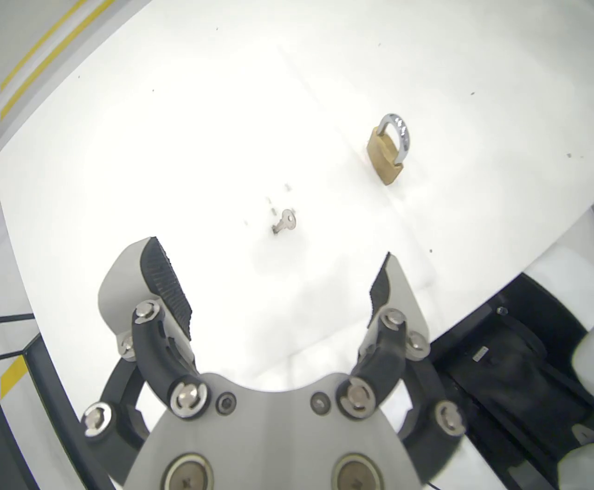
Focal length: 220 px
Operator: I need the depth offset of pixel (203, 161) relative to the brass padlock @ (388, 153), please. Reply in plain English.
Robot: It's 6.4 cm deeper.
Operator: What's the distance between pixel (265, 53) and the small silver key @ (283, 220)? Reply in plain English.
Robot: ~21.1 cm
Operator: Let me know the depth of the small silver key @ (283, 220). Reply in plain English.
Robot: About 22.0 cm from the camera.
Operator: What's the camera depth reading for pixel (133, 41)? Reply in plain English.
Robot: Somewhere near 29.9 cm.
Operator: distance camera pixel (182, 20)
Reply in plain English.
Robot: I'd say 28.7 cm.
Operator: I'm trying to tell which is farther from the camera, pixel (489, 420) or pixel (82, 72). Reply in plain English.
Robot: Pixel (489, 420) is further.
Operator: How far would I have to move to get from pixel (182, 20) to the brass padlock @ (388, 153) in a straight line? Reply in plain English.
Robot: It's about 34.7 cm.
